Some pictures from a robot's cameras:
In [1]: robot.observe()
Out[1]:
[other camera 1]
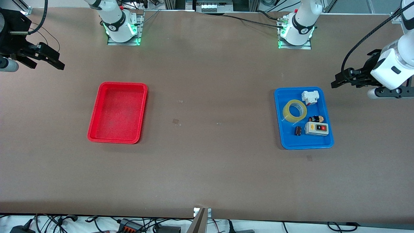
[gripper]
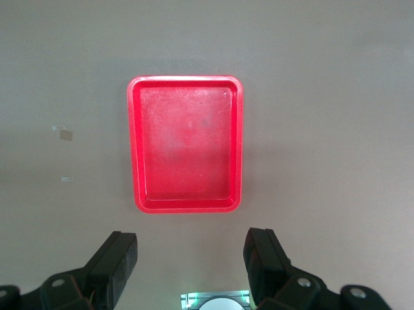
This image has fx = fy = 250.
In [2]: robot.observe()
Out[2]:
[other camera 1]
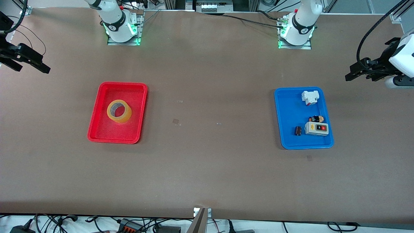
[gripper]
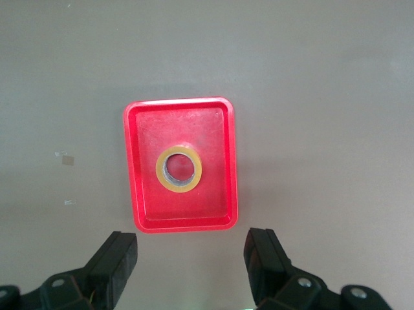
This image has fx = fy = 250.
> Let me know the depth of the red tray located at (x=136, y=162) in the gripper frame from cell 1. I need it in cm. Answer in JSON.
{"estimate_cm": 60.1}
